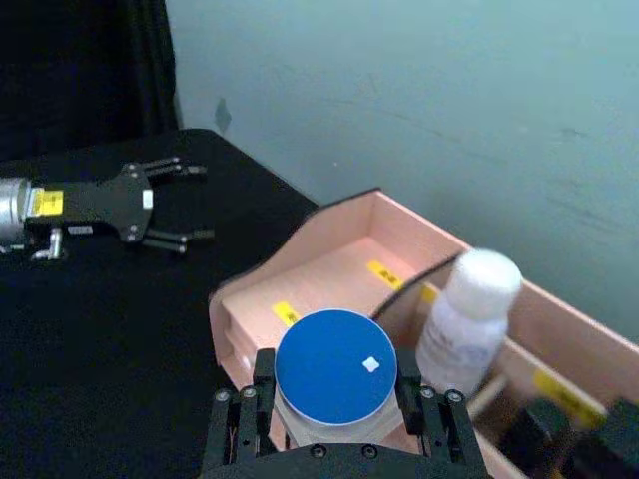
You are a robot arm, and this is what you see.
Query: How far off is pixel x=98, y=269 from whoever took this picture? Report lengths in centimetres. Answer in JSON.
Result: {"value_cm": 47}
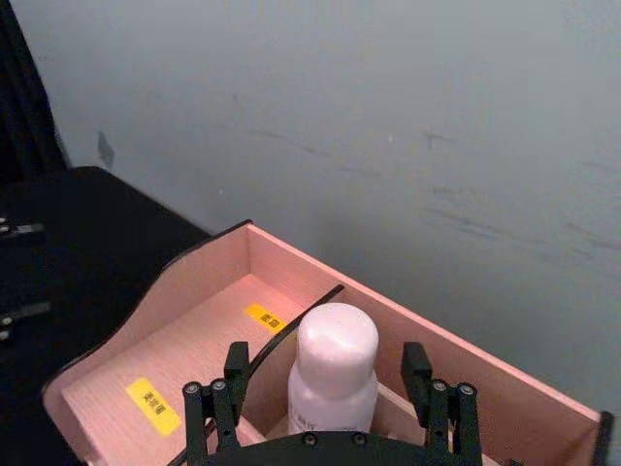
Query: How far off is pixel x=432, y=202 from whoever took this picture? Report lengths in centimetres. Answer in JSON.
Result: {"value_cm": 31}
